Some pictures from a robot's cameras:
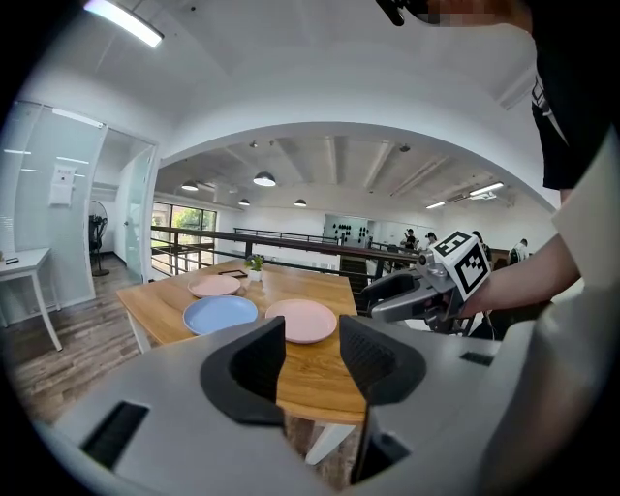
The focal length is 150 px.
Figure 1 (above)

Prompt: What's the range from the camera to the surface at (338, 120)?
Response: 106.8 centimetres.

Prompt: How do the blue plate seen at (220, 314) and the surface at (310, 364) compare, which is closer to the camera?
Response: The surface at (310, 364).

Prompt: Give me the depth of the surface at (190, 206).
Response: 451.5 centimetres.

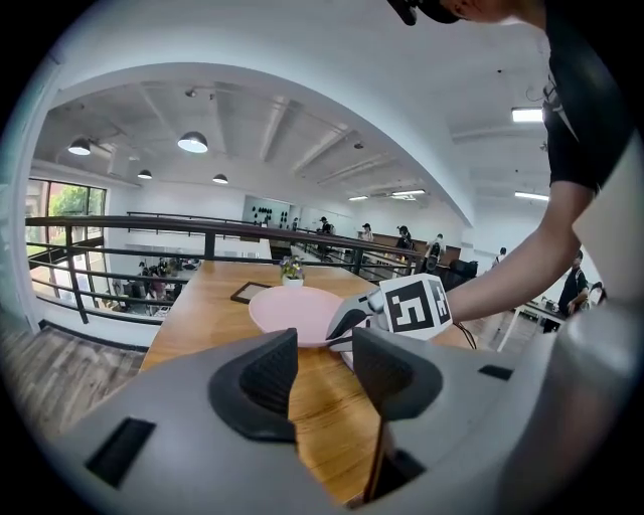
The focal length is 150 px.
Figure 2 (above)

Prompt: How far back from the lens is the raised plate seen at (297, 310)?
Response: 39.3 centimetres.

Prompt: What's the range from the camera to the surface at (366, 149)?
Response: 341.4 centimetres.

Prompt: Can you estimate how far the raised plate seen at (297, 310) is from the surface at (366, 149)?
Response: 440.6 centimetres.

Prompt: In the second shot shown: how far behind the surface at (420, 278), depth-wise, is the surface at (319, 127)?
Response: 288.6 centimetres.

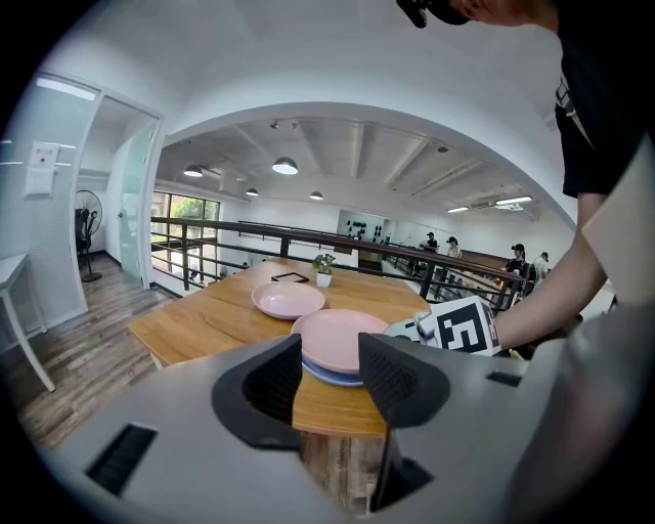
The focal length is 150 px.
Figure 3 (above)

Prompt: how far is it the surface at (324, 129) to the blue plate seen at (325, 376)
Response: 453.6 centimetres.

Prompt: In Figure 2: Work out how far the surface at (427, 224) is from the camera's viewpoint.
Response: 472.3 centimetres.

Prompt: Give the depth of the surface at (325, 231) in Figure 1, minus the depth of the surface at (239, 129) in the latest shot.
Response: 377.6 centimetres.

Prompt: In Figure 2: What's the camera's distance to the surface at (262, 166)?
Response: 500.3 centimetres.

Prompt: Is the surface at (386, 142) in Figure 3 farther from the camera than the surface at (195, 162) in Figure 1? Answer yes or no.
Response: No.

